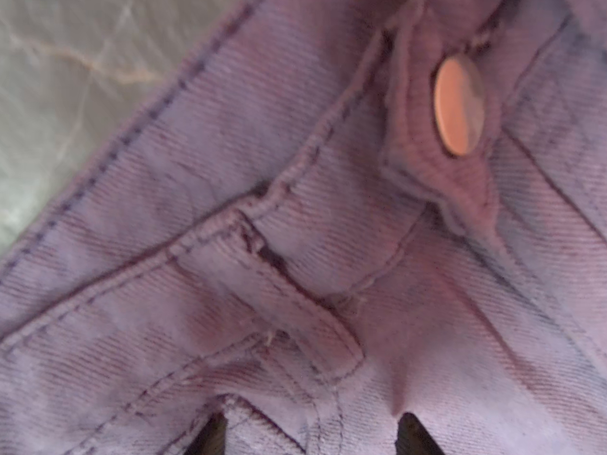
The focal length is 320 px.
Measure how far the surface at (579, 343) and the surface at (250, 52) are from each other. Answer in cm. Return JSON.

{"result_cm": 13}

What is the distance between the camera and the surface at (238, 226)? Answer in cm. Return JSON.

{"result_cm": 8}

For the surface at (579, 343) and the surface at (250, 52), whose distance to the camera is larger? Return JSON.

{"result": "surface at (579, 343)"}

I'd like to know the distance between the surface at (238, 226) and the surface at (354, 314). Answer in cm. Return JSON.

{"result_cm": 4}

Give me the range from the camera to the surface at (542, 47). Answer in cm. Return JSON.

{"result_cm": 8}

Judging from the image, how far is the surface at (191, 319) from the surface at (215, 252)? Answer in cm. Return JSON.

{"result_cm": 2}

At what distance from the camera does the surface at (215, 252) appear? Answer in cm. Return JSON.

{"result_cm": 8}

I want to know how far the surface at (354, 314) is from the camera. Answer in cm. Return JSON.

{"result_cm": 10}

